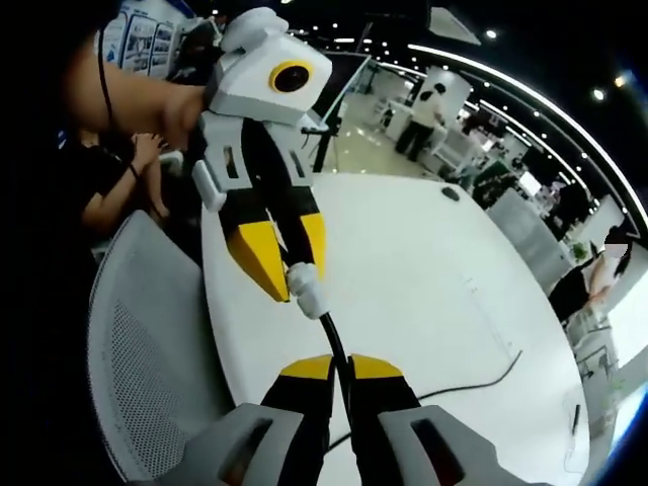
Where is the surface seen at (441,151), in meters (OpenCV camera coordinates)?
(1.509, -1.390, 2.463)

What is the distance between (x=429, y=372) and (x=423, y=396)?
50mm

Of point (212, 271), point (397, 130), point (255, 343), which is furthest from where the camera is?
point (397, 130)

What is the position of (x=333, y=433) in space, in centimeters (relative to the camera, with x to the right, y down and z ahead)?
(0.1, 25.3, 21.9)

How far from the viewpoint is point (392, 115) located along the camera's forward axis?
3.503 meters

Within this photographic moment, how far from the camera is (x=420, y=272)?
471 mm

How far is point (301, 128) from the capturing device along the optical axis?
1.596 ft

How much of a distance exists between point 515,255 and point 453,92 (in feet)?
18.256

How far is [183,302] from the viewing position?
0.836 ft

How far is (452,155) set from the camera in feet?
7.771

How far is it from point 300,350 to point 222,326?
12.3cm

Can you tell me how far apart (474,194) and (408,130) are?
1615 millimetres

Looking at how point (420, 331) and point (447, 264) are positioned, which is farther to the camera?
point (447, 264)

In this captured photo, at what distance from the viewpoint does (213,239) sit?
37.1 cm

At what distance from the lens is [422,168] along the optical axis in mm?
3153

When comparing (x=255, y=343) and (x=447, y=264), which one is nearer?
(x=255, y=343)

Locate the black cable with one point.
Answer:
(334,339)

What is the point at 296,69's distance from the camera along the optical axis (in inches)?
3.71
